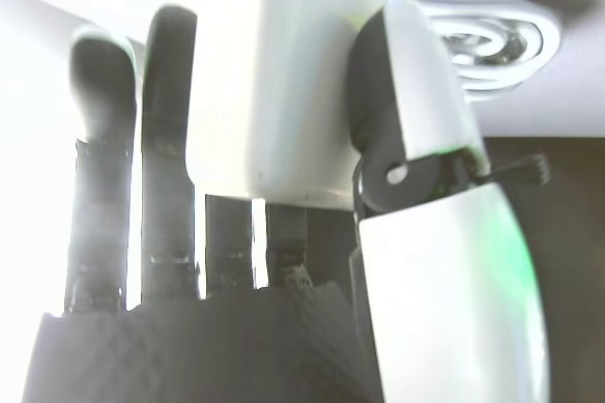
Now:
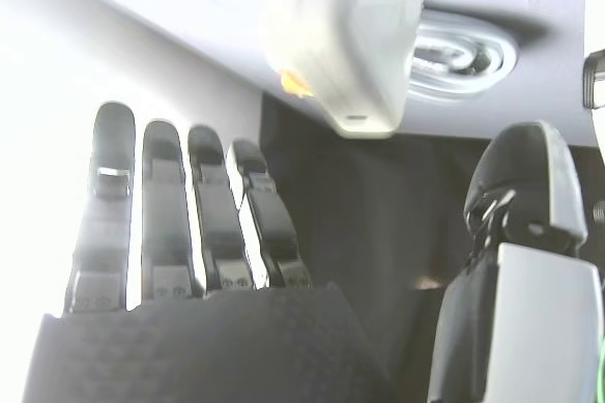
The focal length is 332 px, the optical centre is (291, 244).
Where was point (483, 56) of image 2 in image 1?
[516, 41]
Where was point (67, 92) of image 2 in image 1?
[67, 125]
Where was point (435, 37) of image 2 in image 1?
[453, 23]
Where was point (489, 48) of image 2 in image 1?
[523, 30]
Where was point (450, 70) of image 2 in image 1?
[476, 62]
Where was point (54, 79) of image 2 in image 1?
[52, 112]
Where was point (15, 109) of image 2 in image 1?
[13, 147]
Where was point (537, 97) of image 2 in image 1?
[586, 84]
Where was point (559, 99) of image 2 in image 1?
out of view
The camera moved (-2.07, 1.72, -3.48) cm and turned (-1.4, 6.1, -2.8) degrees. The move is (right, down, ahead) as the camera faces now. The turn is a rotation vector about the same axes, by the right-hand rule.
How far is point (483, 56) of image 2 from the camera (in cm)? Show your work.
Match in image 1: (516, 41)
Lens distortion: too large to triangulate
Depth by eye ≈ 23.2 cm
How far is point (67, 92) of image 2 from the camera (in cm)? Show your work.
Match in image 1: (67, 125)
Lens distortion: too large to triangulate
Depth by eye ≈ 32.1 cm
